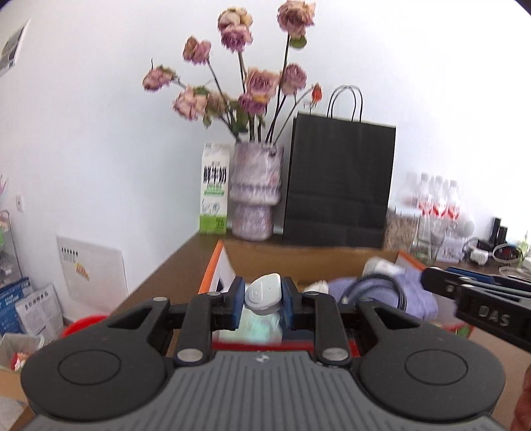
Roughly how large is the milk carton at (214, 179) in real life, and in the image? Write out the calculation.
Physical size ≈ 23.4 cm
Opposite edges: (212, 233), (216, 144)
Size in the image = √((216 - 212)² + (233 - 144)²) = 89 px
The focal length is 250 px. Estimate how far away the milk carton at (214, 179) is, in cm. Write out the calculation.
Depth = focal length × physical size / size in the image = 250 × 23.4 / 89 = 65.7 cm
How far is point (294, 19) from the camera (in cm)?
32.6
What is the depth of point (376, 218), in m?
0.574
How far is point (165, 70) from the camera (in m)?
0.466
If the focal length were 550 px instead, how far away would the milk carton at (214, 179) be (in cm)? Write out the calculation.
Depth = focal length × physical size / size in the image = 550 × 23.4 / 89 = 144.6 cm
